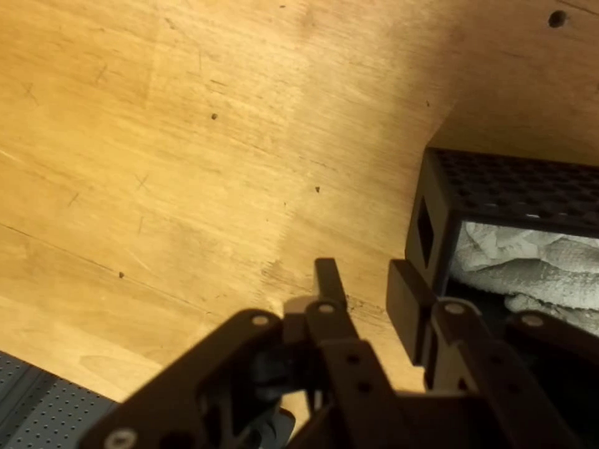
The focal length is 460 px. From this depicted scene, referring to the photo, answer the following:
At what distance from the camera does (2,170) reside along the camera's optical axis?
0.386 m

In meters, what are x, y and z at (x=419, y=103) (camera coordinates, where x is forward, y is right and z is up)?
(0.308, 0.080, 0.081)

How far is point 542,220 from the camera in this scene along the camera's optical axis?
0.198 meters

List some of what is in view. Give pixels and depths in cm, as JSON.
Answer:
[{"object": "small black plastic basket", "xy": [566, 186], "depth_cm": 24.7}, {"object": "thick off-white towel", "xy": [585, 286], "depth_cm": 25.4}]

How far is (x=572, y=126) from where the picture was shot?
11.73 inches

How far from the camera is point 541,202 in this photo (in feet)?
0.716

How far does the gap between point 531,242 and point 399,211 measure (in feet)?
0.309

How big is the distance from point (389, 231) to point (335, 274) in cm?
19.9

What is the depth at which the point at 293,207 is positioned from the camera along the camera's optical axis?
35.2cm

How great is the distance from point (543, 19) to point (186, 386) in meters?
0.295

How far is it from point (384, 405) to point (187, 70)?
0.299 m

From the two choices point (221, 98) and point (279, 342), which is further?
point (221, 98)

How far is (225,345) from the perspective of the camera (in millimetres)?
108

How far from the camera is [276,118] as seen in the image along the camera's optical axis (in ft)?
1.079

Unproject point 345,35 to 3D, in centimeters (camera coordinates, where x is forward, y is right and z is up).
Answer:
(30.1, 3.0, 12.3)

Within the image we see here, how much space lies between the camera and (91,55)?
0.335 metres

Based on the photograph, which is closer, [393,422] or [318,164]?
[393,422]

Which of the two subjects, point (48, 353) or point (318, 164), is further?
point (48, 353)
